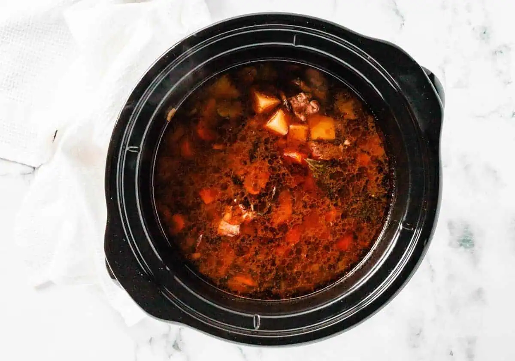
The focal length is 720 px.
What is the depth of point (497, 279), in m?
0.760
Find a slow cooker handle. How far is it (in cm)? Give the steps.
Location: (436, 85)
Edge pixels: (424, 66), (445, 105)
Size in the image = √((445 - 424)² + (105 - 66)²) = 44 px
Real size ≈ 3.8 cm
Distance = focal length × real size / size in the image = 720 × 3.8 / 44 = 62.2 cm
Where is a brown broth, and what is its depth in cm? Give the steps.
Location: (272, 180)
Edge pixels: (156, 164), (387, 196)
Size in the image = √((387 - 156)² + (196 - 164)²) = 233 px
Real size ≈ 21.2 cm
Distance = focal length × real size / size in the image = 720 × 21.2 / 233 = 65.5 cm
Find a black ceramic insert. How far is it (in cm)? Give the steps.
Location: (406, 152)
Edge pixels: (118, 278), (432, 75)
Size in the image = √((432 - 118)² + (278 - 75)²) = 374 px
Real size ≈ 32.1 cm
Distance = focal length × real size / size in the image = 720 × 32.1 / 374 = 61.8 cm
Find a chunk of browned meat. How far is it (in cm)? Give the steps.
Location: (326, 151)
Edge pixels: (309, 148), (343, 153)
Size in the image = √((343 - 309)² + (153 - 148)²) = 34 px
Real size ≈ 3.1 cm
Distance = focal length × real size / size in the image = 720 × 3.1 / 34 = 65.6 cm
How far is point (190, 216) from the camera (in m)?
0.654
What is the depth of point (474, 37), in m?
0.733
